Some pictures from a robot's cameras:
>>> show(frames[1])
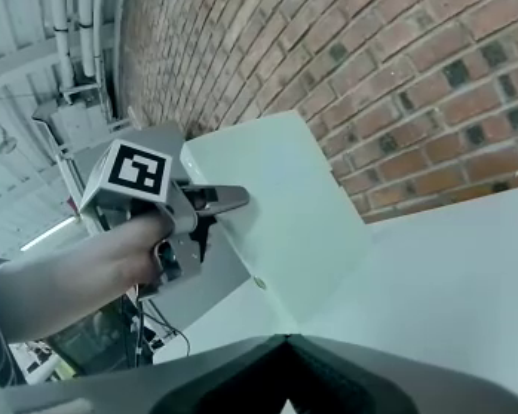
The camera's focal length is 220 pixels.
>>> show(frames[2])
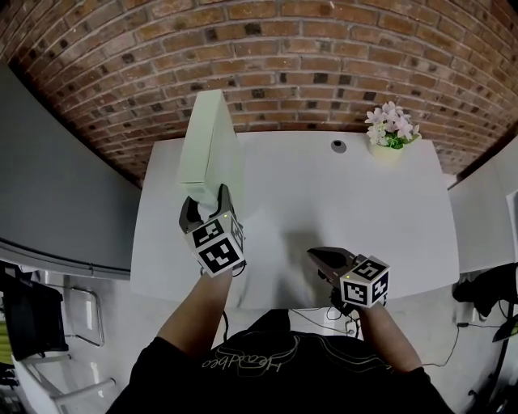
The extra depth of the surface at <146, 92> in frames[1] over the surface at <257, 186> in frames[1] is 102.4 centimetres.
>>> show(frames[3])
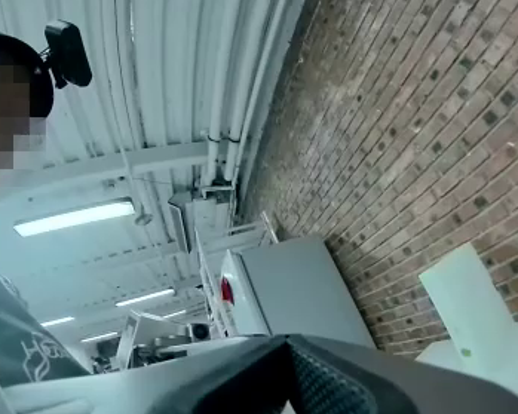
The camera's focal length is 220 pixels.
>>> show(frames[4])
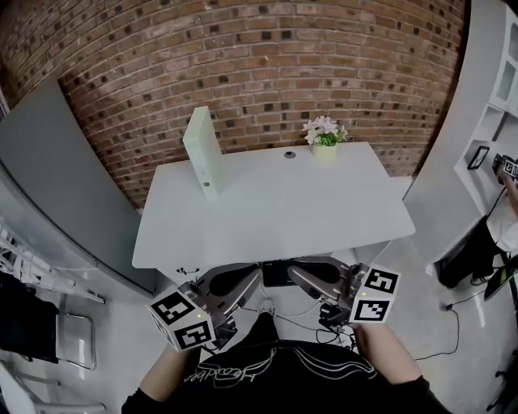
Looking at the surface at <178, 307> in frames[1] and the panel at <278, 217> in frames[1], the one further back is the surface at <178, 307> in frames[1].
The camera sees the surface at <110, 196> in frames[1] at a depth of 20.2 centimetres.
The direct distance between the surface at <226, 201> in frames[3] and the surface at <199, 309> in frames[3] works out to 288.6 centimetres.
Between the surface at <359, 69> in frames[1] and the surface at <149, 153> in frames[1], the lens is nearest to the surface at <149, 153> in frames[1].
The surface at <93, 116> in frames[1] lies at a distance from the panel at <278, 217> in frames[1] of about 254.4 centimetres.
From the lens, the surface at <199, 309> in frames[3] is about 430.7 centimetres away.
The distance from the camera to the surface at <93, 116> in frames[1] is 197.5 centimetres.
